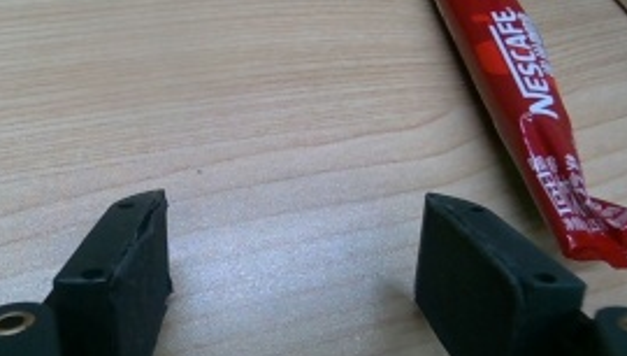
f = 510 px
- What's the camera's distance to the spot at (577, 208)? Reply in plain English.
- Relative to the camera, the spot at (577, 208) sits at a depth of 0.112 m.
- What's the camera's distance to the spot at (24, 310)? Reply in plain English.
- Relative to the camera, the spot at (24, 310) sits at a depth of 0.059 m.
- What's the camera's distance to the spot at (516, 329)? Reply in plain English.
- Relative to the camera, the spot at (516, 329) sits at a depth of 0.070 m.
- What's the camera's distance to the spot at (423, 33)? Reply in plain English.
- Relative to the camera, the spot at (423, 33) sits at a depth of 0.164 m.
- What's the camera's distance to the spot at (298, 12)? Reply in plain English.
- Relative to the camera, the spot at (298, 12) sits at a depth of 0.160 m.
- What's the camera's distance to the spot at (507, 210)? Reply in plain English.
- Relative to the camera, the spot at (507, 210) sits at a depth of 0.132 m.
